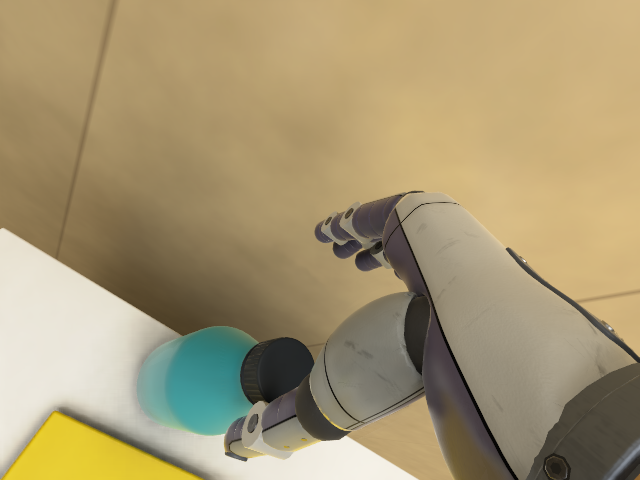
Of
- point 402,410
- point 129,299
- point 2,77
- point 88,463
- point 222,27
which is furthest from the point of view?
point 129,299

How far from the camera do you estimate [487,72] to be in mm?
221

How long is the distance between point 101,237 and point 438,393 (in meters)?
0.672

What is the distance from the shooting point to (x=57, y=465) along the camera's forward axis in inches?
8.64

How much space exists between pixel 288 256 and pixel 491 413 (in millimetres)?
395

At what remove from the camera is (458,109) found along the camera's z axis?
24.4 cm

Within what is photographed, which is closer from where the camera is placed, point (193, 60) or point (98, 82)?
point (193, 60)

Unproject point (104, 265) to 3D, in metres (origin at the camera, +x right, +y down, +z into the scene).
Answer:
(-0.426, 0.050, 0.720)

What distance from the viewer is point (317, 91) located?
0.270 meters

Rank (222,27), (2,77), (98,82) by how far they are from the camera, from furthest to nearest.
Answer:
(2,77) > (98,82) > (222,27)

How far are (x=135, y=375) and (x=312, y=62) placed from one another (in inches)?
10.23

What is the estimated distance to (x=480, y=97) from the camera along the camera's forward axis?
0.233 metres

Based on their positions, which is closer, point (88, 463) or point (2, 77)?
point (88, 463)

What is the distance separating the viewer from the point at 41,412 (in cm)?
23.1

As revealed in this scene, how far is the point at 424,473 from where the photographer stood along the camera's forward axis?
112.0 cm

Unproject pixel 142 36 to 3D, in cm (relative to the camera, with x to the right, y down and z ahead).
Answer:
(-14.0, -16.1, 28.8)

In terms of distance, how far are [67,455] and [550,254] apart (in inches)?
14.95

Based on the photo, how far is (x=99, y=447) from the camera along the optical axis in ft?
0.767

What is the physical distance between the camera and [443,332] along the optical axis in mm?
84

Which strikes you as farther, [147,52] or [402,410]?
[402,410]

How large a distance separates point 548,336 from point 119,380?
0.281 m

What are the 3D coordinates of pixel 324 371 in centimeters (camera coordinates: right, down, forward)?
(0.1, 3.9, 10.9)

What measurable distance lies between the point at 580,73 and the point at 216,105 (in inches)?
10.27
